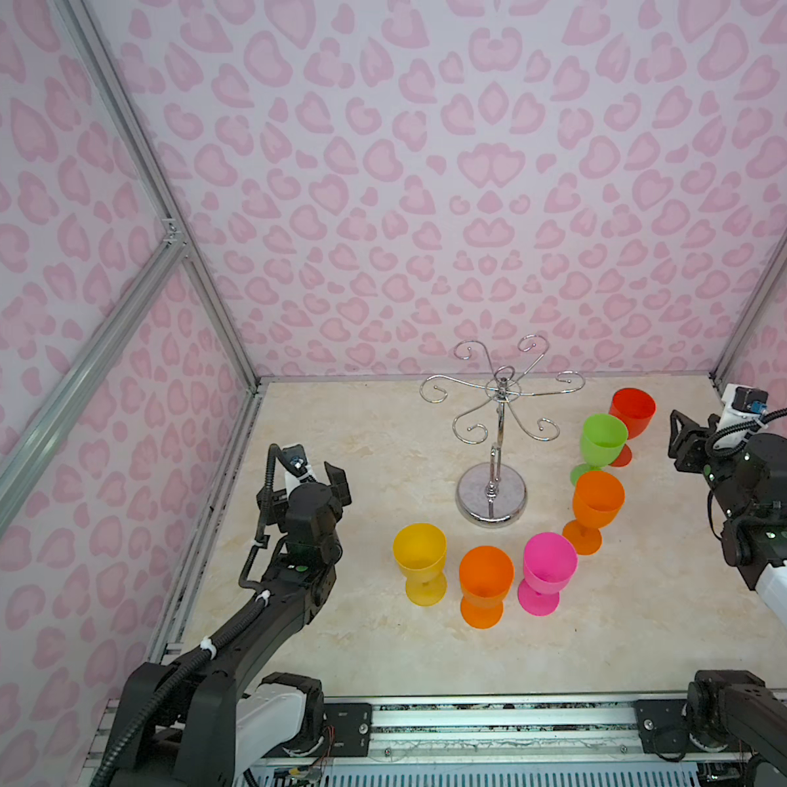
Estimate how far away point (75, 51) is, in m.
0.709
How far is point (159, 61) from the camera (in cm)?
75.7
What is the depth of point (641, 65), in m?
0.776
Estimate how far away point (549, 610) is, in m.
0.872
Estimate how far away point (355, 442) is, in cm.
111.2
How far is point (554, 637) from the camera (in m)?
0.841
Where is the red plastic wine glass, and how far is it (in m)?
(636, 406), 0.957 m
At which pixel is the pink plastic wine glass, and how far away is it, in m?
(550, 562), 0.784 m
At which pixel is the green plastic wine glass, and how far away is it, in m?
(605, 437), 0.968 m
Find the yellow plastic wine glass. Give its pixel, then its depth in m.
(421, 555), 0.832 m
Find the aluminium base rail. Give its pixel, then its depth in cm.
(544, 734), 75.4 cm
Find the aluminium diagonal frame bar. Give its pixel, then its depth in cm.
(170, 250), 89.9 cm
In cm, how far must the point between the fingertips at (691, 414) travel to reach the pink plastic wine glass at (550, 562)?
32.4
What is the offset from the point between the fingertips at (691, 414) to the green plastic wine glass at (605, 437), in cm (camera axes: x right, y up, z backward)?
-8.1, -4.2, -19.0
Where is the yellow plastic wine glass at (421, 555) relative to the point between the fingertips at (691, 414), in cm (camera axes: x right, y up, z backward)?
-43.3, -23.9, -5.4
